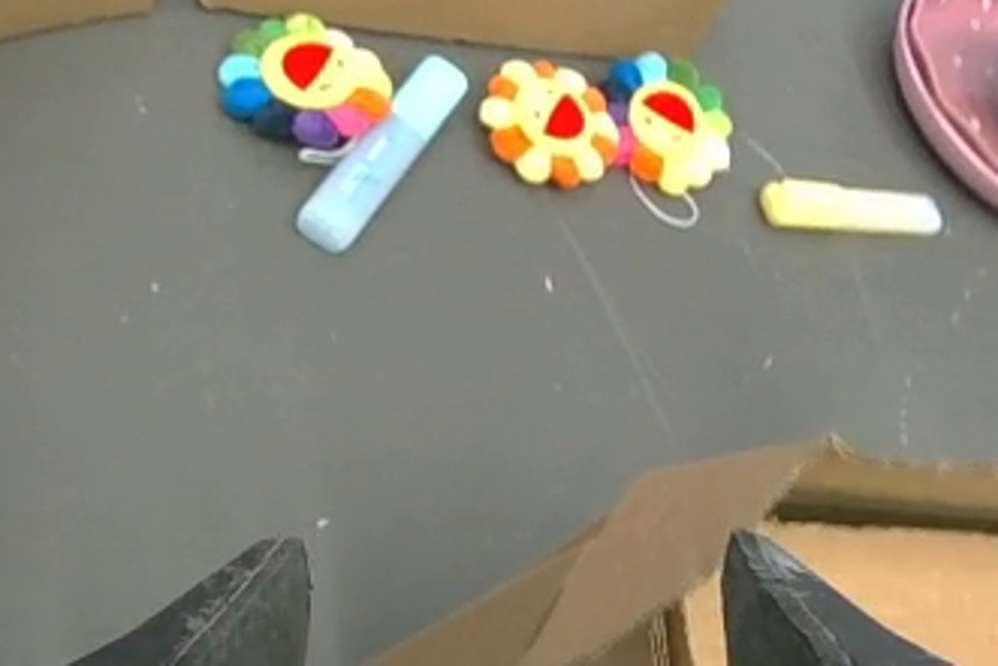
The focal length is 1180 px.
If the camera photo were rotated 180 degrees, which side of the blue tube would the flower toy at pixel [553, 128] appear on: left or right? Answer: left
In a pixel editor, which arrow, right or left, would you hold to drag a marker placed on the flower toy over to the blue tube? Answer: left
